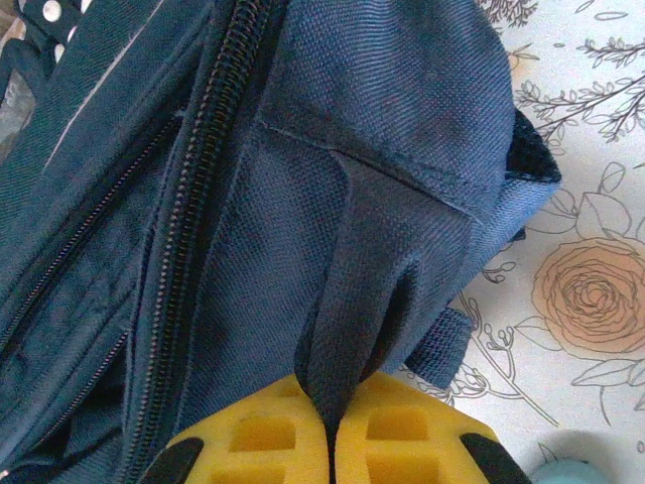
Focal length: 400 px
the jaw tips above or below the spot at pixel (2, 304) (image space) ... below
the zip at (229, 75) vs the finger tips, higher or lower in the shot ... higher
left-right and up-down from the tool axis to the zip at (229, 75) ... left: 2.1 centimeters, up: 6.9 centimeters
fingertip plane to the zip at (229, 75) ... 1.9 centimeters
